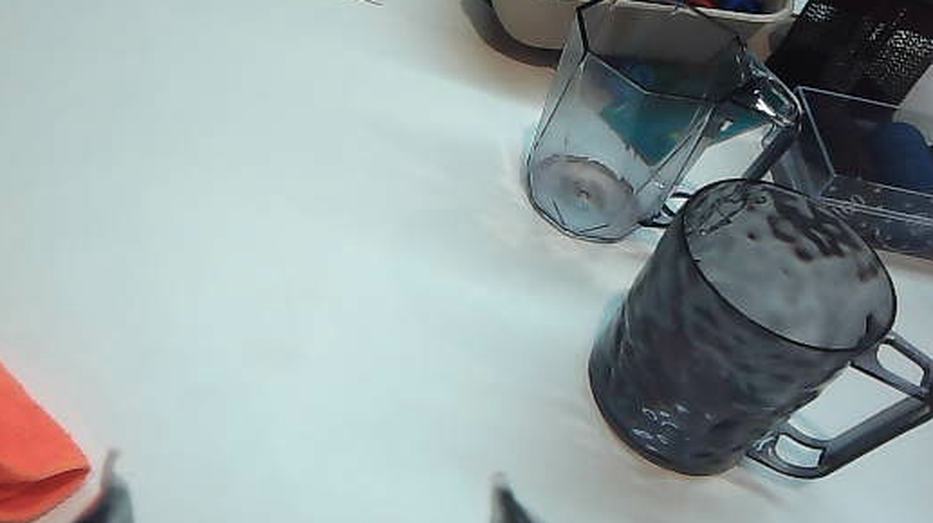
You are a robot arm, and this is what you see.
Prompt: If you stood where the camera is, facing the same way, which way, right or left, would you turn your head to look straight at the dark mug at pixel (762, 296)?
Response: right

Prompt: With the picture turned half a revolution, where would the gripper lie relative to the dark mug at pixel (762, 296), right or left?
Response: right

